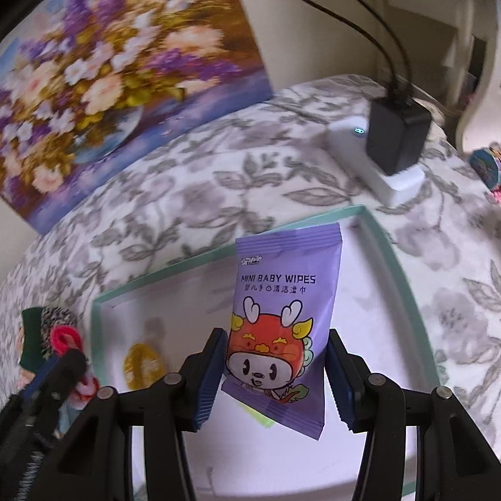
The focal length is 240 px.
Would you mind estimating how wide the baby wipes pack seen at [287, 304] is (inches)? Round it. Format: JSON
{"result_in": 2}
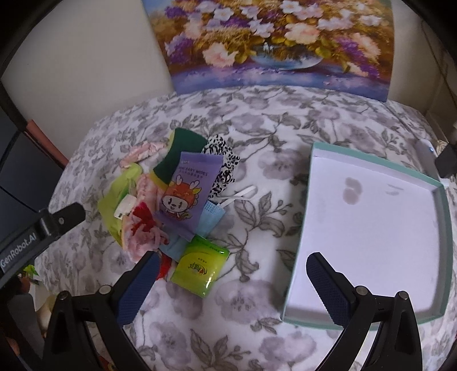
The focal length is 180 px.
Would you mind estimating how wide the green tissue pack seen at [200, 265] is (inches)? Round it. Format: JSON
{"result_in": 2}
